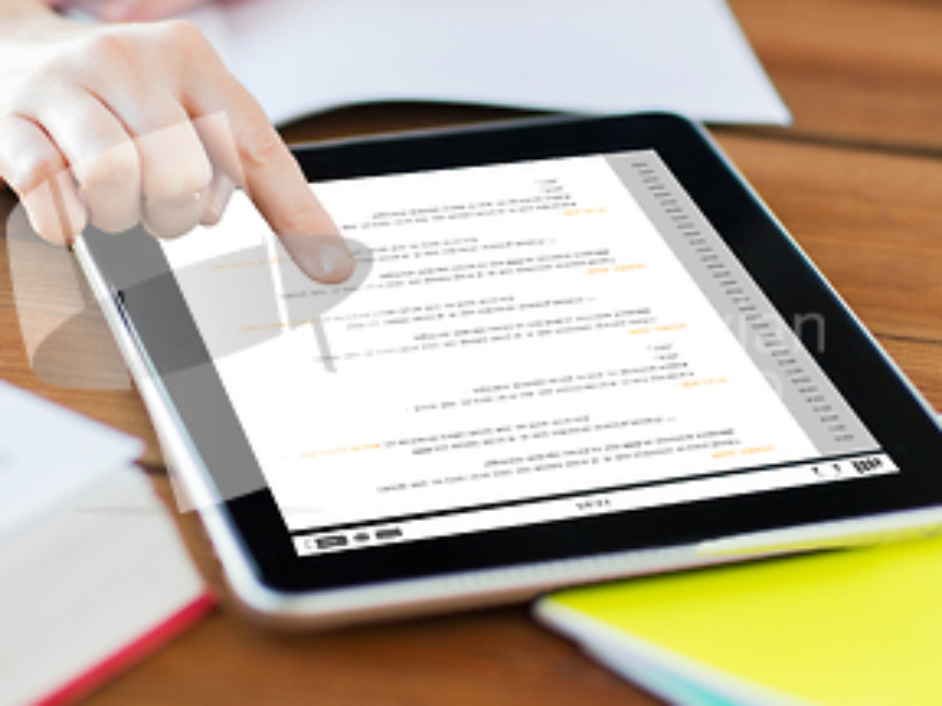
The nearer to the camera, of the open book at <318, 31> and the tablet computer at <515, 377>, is the tablet computer.
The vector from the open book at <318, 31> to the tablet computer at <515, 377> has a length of nine inches.
